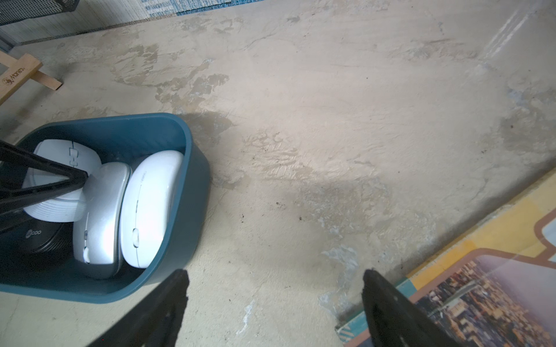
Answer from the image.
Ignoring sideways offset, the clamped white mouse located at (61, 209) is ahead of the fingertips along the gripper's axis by 4.2 in.
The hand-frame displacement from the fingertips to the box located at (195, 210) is 3.3 in left, 1.4 in down and 4.0 in forward.
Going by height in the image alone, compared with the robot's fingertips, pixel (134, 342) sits lower.
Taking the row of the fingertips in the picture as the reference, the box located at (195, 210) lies above it.
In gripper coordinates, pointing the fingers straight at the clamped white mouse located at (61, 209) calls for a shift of 9.2 in left and 1.6 in down.
